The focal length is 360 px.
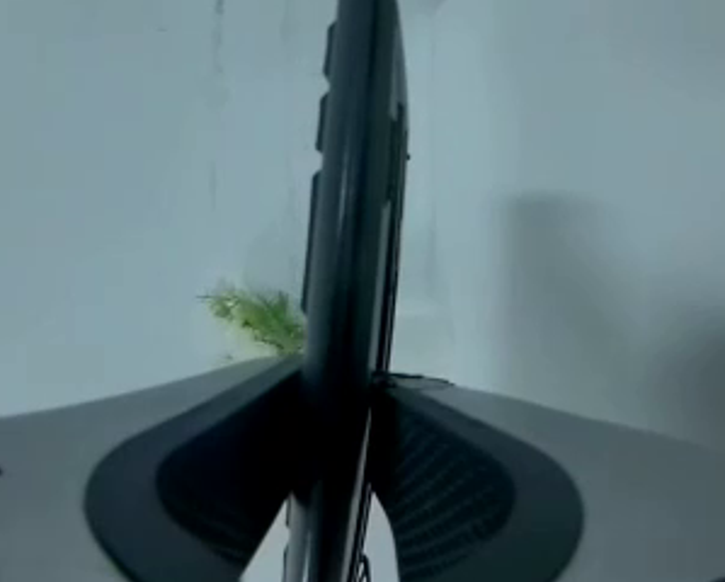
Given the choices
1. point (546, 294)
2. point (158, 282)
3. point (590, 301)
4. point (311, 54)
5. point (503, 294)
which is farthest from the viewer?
point (158, 282)

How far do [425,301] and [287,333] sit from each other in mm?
211

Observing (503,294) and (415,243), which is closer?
(503,294)

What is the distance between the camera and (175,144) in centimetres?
44.7

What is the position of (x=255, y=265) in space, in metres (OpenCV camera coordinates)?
(-0.155, -0.033, 0.523)

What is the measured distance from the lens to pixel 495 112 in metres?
0.32

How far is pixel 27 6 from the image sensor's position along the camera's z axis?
1.080 feet

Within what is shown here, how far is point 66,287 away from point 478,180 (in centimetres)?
62.9

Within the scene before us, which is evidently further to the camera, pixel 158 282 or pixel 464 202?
pixel 158 282

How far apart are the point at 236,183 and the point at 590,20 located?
0.45 meters

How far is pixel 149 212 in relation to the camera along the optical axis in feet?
1.56

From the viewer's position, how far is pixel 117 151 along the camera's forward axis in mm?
440

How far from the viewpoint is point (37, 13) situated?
338 millimetres

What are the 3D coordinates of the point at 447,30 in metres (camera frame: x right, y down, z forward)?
(0.120, -0.335, 0.395)

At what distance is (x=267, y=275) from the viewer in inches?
20.86

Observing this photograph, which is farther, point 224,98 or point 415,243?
point 415,243

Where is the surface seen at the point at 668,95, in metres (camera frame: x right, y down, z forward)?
(0.169, -0.093, 0.147)

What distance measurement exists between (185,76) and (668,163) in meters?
0.54

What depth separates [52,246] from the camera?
0.47m

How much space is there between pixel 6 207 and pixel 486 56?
742mm

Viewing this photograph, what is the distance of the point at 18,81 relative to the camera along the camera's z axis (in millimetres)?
373

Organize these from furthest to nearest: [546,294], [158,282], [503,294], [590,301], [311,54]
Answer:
[158,282], [311,54], [503,294], [546,294], [590,301]

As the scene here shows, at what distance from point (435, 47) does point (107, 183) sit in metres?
0.53
